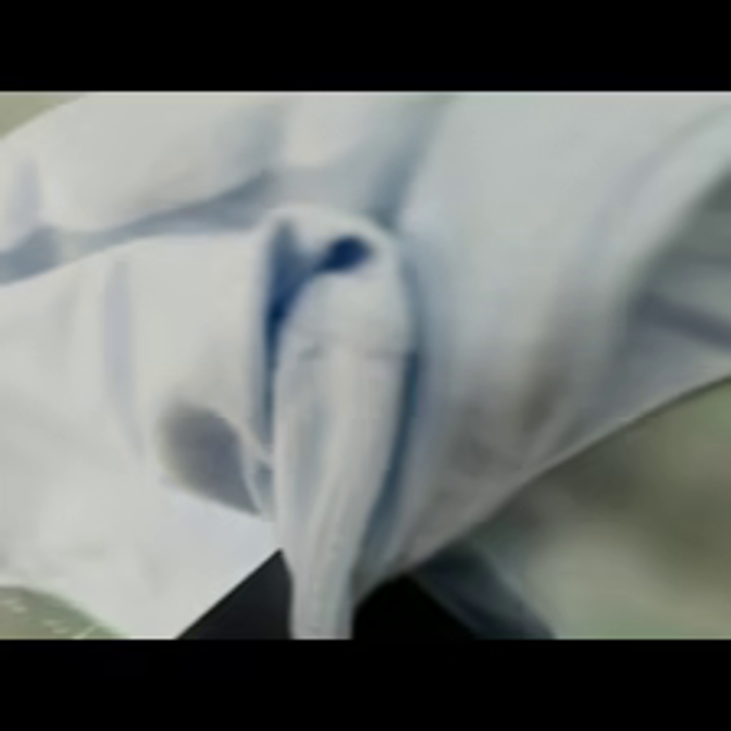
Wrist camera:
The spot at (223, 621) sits 5.4 inches from the camera.
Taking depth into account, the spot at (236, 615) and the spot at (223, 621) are 0.1 inches apart.
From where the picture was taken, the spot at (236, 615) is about 5.5 inches away.
